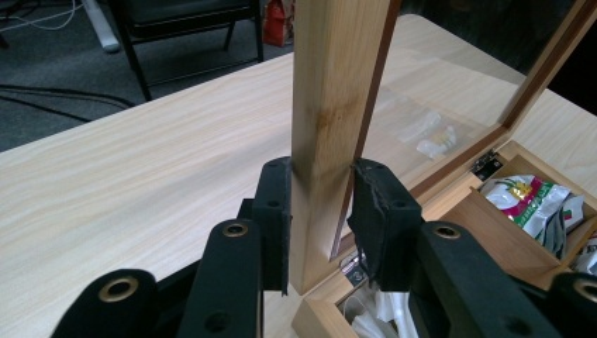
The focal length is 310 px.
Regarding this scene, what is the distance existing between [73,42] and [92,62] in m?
0.190

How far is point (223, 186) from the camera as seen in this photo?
11.43 inches

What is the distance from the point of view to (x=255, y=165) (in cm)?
31.0

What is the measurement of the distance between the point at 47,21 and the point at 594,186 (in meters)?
2.094

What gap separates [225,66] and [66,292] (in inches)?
50.53

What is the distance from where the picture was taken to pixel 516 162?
25.5 centimetres

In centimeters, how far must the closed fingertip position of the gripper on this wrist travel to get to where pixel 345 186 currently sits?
0.8

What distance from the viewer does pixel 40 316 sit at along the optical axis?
211 millimetres

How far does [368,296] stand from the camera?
18.1cm

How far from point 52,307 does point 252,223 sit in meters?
0.233

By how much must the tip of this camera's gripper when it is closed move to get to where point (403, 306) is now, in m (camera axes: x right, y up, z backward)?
(0.048, -0.068, -0.055)

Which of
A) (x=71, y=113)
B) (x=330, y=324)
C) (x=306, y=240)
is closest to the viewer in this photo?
(x=306, y=240)

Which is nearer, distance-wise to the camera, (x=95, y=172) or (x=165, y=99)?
(x=95, y=172)

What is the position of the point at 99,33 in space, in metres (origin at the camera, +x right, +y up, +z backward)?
(-0.942, 0.643, -1.431)

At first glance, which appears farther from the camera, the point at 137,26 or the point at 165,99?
the point at 137,26

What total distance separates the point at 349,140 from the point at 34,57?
5.820 ft

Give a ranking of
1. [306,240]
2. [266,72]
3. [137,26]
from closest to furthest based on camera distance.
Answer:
[306,240] → [266,72] → [137,26]

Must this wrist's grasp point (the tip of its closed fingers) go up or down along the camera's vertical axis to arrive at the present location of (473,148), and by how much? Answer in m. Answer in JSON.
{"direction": "up", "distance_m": 0.023}

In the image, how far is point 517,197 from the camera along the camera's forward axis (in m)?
0.242

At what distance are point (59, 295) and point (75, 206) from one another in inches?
2.99

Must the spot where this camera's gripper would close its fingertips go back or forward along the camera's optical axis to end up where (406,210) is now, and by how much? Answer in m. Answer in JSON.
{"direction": "back", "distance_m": 0.038}

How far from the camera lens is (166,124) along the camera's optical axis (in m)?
0.331

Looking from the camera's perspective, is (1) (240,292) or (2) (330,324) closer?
(1) (240,292)

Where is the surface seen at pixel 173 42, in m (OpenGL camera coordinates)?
(-0.604, 0.612, -1.474)

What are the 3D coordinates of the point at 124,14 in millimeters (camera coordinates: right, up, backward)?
(-498, 443, -868)

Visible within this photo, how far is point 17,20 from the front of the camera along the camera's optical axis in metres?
1.478

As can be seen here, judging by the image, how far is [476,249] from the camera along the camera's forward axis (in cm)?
6.4
